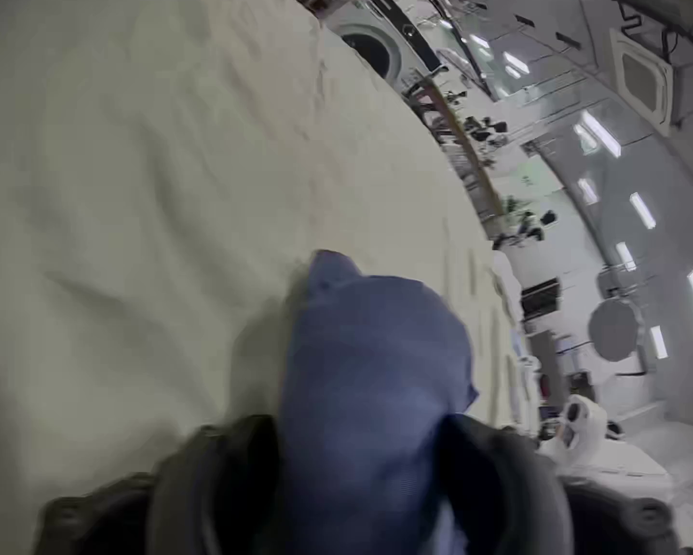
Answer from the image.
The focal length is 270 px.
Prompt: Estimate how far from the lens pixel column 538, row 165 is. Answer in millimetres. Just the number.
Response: 4480

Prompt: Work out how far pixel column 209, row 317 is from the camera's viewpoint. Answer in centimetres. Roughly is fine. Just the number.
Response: 10

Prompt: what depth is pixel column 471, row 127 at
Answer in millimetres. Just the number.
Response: 4099

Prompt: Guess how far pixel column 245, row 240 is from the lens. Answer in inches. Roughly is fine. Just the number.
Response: 5

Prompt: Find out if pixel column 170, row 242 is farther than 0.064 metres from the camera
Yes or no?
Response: yes

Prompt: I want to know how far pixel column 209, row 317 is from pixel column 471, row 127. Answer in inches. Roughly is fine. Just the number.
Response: 209

